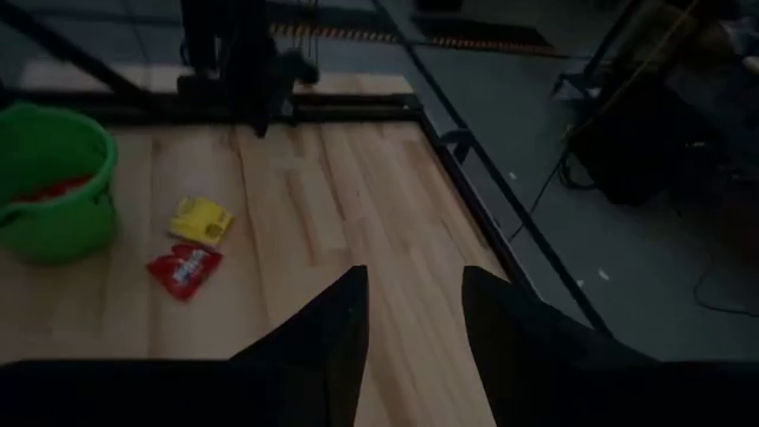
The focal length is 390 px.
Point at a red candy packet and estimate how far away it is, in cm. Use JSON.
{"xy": [180, 268], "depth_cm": 49.3}
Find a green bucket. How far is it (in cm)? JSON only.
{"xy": [56, 144], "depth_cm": 47.3}
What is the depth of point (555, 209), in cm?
215.5
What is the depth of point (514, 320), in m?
0.073
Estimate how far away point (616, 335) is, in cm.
169.7
